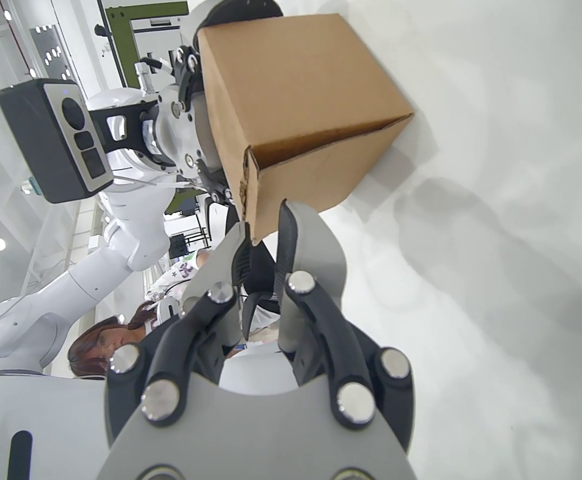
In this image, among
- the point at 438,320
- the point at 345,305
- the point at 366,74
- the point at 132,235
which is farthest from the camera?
the point at 132,235

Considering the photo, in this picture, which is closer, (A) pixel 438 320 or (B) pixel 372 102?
(B) pixel 372 102

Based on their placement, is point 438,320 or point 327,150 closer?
point 327,150

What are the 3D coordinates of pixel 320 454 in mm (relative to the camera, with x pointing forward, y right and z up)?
(52, 6, -43)

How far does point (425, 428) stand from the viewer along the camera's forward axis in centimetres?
20.1

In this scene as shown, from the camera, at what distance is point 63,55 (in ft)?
15.370

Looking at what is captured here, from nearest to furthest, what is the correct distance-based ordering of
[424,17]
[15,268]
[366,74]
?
[424,17], [366,74], [15,268]

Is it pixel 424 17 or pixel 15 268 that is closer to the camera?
pixel 424 17

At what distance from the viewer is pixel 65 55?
4688 millimetres

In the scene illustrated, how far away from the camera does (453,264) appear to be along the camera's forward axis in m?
0.130

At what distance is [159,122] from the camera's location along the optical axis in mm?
182

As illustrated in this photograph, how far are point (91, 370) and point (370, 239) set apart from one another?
103.2cm

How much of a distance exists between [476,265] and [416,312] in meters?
0.061

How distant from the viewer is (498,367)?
125 millimetres

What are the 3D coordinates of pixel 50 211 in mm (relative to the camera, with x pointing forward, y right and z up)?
(5083, -5419, 615)

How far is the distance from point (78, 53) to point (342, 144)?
7578 mm

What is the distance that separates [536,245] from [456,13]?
0.293 ft

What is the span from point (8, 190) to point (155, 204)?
21.085 ft

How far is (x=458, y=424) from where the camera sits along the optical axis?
0.542 ft

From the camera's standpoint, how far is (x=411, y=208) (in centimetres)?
14.2

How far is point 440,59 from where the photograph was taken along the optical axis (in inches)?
3.89

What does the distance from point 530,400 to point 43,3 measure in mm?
8120

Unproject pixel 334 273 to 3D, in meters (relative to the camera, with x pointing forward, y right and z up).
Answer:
(0.094, 0.015, -0.012)
